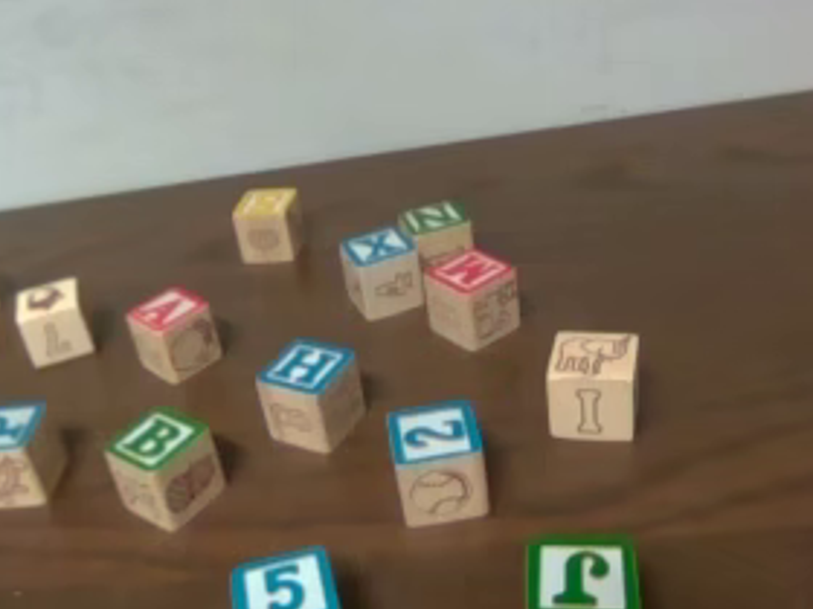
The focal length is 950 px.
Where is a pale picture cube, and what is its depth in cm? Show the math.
Pixel: (436, 453)
Edges: (429, 408), (449, 519)
Apparent span = √((449 - 429)² + (519 - 408)²) = 113 px
Real span ≈ 3.9 cm
Depth = focal length × real span / apparent span = 950 × 3.9 / 113 = 32.8 cm
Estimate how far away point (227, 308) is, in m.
0.483
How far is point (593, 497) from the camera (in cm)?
32.7
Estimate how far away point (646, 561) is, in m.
0.300
